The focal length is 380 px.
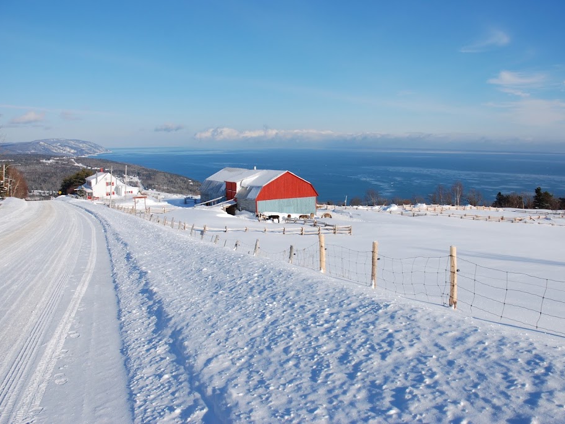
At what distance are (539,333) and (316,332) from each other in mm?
3773

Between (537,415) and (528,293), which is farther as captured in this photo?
(528,293)

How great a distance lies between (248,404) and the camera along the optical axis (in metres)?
4.88

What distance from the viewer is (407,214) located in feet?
161

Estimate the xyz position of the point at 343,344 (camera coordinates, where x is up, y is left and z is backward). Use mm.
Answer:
(-2185, -1003, -6161)

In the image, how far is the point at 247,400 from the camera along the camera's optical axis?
16.3ft

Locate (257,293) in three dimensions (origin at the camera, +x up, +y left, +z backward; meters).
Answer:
(-2.04, 0.63, -9.38)

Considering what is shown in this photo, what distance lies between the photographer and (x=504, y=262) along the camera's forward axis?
18618mm

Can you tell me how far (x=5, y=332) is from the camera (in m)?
7.44

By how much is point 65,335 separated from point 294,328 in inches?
177

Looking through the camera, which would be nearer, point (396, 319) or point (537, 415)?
point (537, 415)

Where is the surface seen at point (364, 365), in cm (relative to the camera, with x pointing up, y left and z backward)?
(-224, -119, -544)

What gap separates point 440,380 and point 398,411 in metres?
0.87

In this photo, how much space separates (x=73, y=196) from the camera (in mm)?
70157

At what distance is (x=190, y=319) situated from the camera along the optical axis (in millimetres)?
8120

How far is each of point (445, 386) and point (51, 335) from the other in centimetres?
709

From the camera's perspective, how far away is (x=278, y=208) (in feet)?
148

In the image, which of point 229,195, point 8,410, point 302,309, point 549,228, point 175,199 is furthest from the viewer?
point 175,199

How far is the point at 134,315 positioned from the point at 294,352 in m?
4.31

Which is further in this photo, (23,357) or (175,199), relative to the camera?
(175,199)

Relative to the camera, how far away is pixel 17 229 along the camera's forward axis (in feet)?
70.0

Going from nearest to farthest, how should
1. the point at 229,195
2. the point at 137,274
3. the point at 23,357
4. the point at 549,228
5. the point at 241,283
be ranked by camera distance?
the point at 23,357
the point at 241,283
the point at 137,274
the point at 549,228
the point at 229,195

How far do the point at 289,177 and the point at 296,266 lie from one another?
110ft
